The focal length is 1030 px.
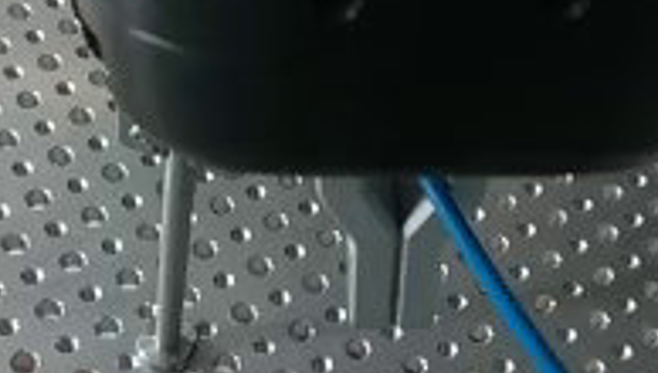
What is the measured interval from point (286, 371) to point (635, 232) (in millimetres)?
149

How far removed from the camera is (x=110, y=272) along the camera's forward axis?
0.344m

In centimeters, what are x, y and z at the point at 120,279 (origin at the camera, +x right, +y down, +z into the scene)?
(-7.1, 3.2, 34.6)

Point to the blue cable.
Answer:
[544,350]

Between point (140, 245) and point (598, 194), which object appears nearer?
point (140, 245)

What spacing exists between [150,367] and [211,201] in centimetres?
7.0

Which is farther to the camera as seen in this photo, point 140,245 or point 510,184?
point 510,184

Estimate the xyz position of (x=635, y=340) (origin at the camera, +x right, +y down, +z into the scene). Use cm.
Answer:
(10.9, 5.5, 36.3)

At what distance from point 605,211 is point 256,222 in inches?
5.32

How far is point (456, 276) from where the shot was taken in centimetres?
36.6

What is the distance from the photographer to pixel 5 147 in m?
0.370

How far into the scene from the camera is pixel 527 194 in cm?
39.4

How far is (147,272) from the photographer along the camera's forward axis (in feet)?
1.137

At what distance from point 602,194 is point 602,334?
0.063m

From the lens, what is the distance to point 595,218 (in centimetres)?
39.3

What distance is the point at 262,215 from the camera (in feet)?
1.208

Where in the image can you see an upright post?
[171,259]

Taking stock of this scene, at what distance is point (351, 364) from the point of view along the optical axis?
33.9cm
